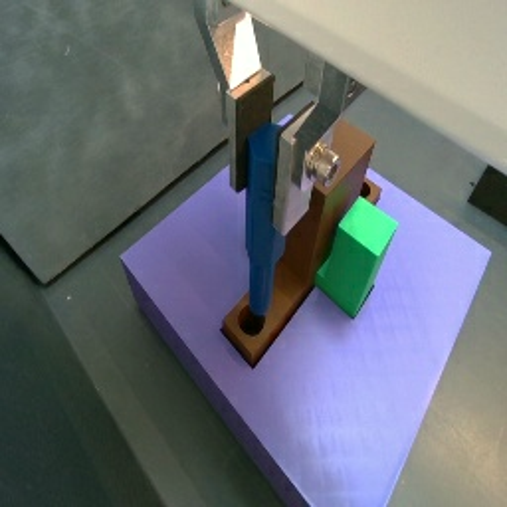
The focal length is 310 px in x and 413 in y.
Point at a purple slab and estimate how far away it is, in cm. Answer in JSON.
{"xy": [333, 412], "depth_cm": 20.1}
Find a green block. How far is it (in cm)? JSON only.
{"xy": [363, 236], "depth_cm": 20.2}
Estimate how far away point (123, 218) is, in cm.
34.4
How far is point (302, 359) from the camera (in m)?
0.219
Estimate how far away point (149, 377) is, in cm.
26.6
